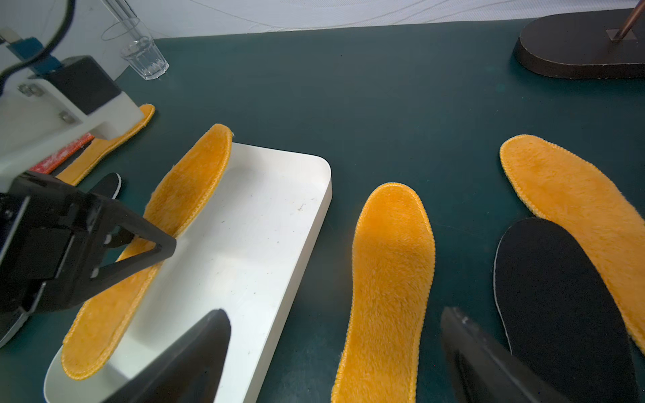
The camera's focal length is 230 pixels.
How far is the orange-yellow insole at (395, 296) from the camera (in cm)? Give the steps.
Actual span: about 6.6 cm
Edge pixels: (353, 291), (426, 301)
Span in pixels = sqrt((426 - 353)^2 + (301 - 291)^2) = 74 px
Depth = focal length * actual span / span in pixels = 230 * 6.6 / 74 = 20.5 cm
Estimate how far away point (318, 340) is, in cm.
20.7
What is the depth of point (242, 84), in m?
0.458
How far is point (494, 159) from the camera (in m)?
0.268
